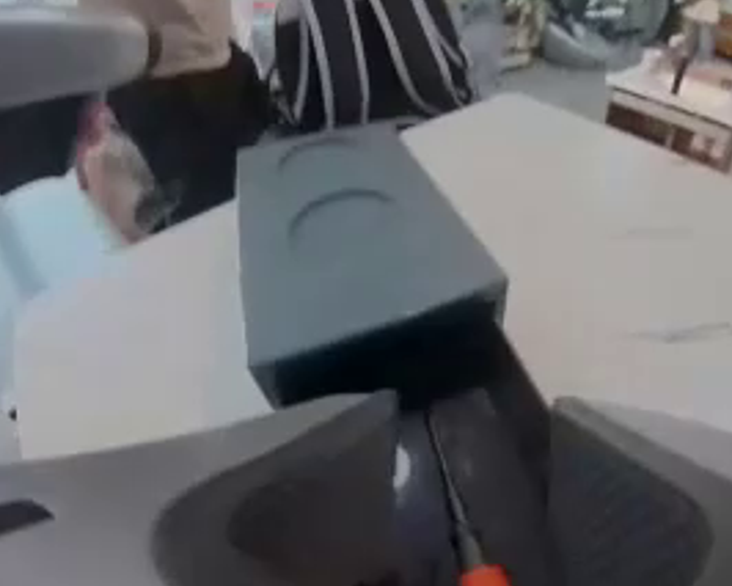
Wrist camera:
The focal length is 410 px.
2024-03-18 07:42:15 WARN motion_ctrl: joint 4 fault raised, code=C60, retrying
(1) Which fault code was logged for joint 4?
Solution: The fault code logged for joint 4 was C60.
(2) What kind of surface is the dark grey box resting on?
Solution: A white tabletop
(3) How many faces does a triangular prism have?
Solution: Five
(4) Figure out whether point [502, 116] or point [675, 97] is nearer the camera.
Solution: Point [502, 116].
(5) Depth to the spot seen at [359, 270], please. Measure in centimeters.
Solution: 27.6 cm.
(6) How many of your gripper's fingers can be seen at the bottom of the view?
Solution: Two
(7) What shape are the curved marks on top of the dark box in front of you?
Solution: Curved arcs
(8) Could you figure out which of point [375, 20] and point [202, 320] is farther away?
Solution: Point [375, 20].
